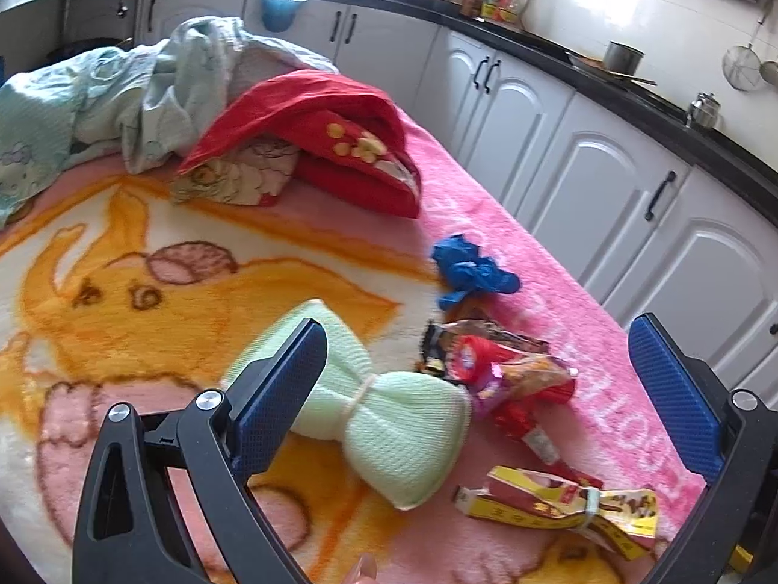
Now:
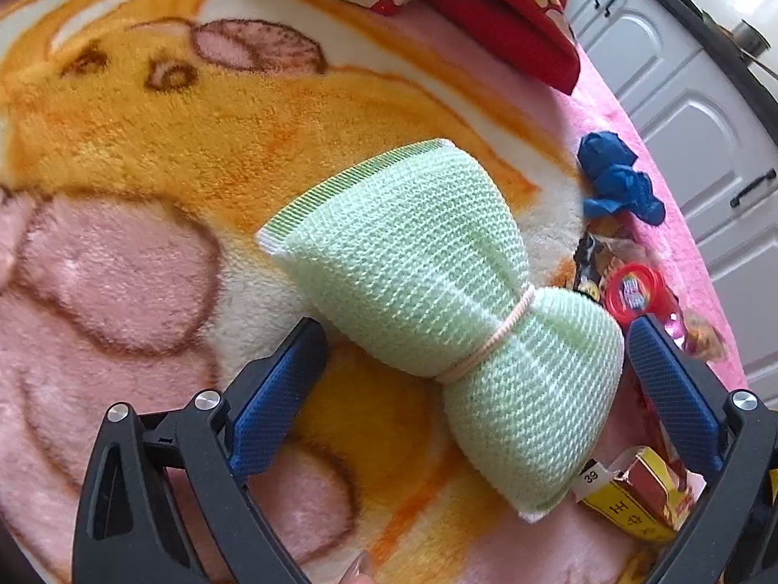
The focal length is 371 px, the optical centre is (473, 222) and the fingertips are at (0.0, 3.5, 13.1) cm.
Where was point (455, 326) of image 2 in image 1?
[326, 406]
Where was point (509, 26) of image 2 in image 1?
[357, 182]
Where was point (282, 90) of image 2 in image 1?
[214, 292]
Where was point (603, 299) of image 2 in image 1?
[446, 368]
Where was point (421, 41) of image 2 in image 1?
[298, 220]
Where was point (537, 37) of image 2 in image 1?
[378, 184]
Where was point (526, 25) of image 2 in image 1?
[368, 178]
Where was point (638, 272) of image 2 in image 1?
[470, 342]
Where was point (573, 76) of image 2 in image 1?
[411, 205]
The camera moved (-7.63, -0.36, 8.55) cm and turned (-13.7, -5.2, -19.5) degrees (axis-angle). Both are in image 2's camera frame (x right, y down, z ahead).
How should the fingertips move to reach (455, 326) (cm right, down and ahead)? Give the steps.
Match in image 1: (326, 406)
Lens distortion: too large to triangulate
Estimated depth ≈ 10.1 cm
Right of the camera = (x − centre x) × depth / focal length = (455 − 473) × 10.1 / 371 = -0.5 cm
Down from the camera = (y − centre y) × depth / focal length = (326 − 222) × 10.1 / 371 = 2.8 cm
From the fingertips = (right, down, depth) − fingertips = (-0.5, 2.8, 10.1) − (0.0, 3.5, 13.1) = (-0.5, -0.7, -3.0) cm
Between the fingers? maybe
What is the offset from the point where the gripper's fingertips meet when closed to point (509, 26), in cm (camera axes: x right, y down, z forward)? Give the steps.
Match in image 1: (357, 182)
Lens distortion: too large to triangulate
Estimated depth ≈ 24.9 cm
Right of the camera ≈ 2.8 cm
Down from the camera ≈ -14.7 cm
From the fingertips = (right, down, depth) − fingertips = (2.8, -14.7, 24.9) − (0.0, 3.5, 13.1) = (2.8, -18.2, 11.8) cm
Between the fingers? no
